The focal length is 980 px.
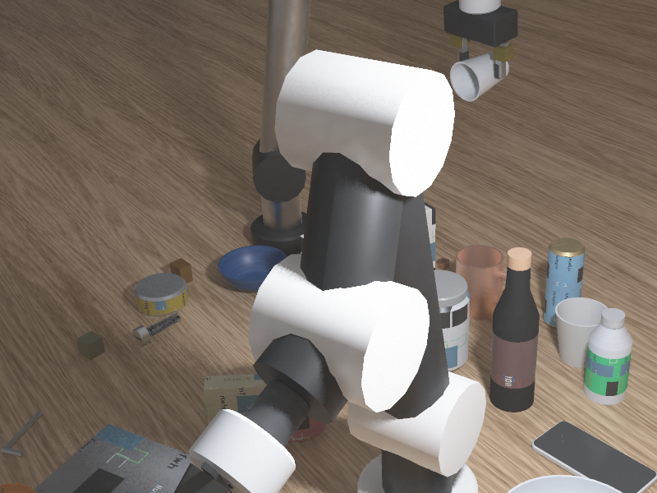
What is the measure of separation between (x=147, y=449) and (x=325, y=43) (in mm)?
1719

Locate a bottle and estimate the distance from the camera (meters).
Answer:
[515,338], 1.265 meters

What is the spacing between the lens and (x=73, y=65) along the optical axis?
105.82 inches

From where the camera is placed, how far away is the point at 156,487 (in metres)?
1.19

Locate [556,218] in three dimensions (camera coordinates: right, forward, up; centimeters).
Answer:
(41.7, 179.2, 5.0)

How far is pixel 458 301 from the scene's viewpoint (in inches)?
53.33

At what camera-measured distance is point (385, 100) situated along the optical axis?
79.5cm

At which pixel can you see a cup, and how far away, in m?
[576,334], 1.367 m

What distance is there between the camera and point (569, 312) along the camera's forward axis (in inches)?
56.05

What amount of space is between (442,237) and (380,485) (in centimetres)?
67.2

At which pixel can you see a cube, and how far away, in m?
[90, 345], 1.468 m

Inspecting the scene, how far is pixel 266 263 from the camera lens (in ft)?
5.49

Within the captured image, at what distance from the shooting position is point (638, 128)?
2130mm

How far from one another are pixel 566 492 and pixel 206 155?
1220 mm

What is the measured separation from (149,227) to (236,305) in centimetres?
34.0

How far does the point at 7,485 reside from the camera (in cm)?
114.5

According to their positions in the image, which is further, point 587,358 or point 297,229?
point 297,229

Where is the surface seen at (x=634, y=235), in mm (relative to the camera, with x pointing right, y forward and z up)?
(539, 1726, 20)

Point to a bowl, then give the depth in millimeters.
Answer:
(249,266), 1674 millimeters

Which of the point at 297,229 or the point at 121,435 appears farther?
the point at 297,229

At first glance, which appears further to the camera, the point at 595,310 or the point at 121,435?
the point at 595,310
